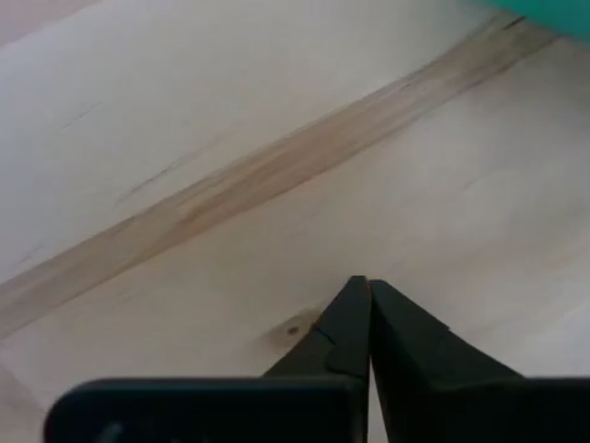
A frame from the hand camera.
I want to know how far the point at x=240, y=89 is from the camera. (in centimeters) 9.7 centimeters
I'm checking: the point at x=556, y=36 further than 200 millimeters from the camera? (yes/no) no
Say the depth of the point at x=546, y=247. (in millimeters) 113 millimeters
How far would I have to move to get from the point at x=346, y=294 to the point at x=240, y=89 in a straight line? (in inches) 2.2 inches
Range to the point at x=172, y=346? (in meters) 0.109 meters
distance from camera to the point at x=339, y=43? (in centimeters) 9.7 centimeters
